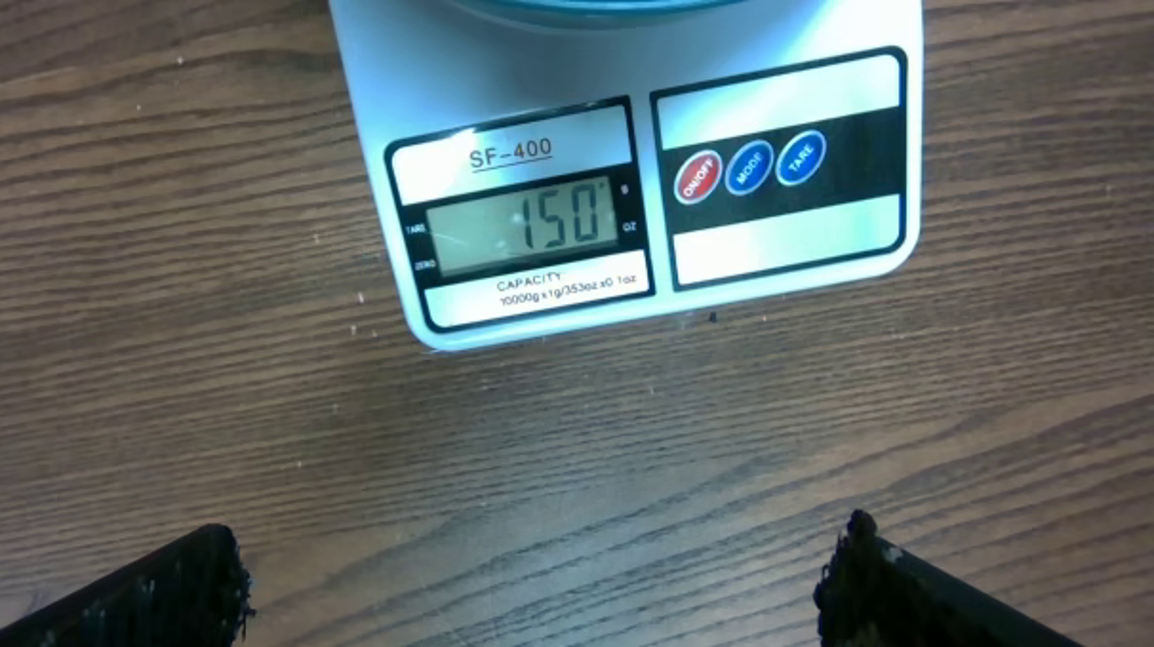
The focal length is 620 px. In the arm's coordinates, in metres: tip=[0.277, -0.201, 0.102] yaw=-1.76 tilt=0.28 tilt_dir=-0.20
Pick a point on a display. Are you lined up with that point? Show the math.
Display: at (530, 225)
Where the gripper would land: (544, 389)
Error right in the image ≈ -0.004 m
Error up in the image ≈ 0.052 m
Image right, in the arm's axes = (cos(yaw), sin(yaw)) = (cos(-1.76), sin(-1.76)) = (-0.188, -0.982)
Image up, in the arm's axes = (-sin(yaw), cos(yaw)) = (0.982, -0.188)
Move = error right * image right + error up * image up = -0.004 * (-0.188, -0.982) + 0.052 * (0.982, -0.188) = (0.052, -0.006) m
Target = tip + move = (0.277, -0.201) + (0.052, -0.006) = (0.329, -0.207) m
Length of the move = sqrt(0.052^2 + (-0.006)^2) = 0.052 m
Lined up (within 0.02 m)? 0.052 >= 0.02, so no
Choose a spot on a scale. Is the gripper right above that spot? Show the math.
Scale: at (635, 168)
Where the gripper would land: (544, 389)
Error right in the image ≈ 0.025 m
Error up in the image ≈ 0.068 m
Image right, in the arm's axes = (cos(yaw), sin(yaw)) = (cos(-1.76), sin(-1.76)) = (-0.188, -0.982)
Image up, in the arm's axes = (-sin(yaw), cos(yaw)) = (0.982, -0.188)
Move = error right * image right + error up * image up = 0.025 * (-0.188, -0.982) + 0.068 * (0.982, -0.188) = (0.062, -0.037) m
Target = tip + move = (0.277, -0.201) + (0.062, -0.037) = (0.339, -0.238) m
Length of the move = sqrt(0.062^2 + (-0.037)^2) = 0.072 m
Lined up (within 0.02 m)? 0.072 >= 0.02, so no
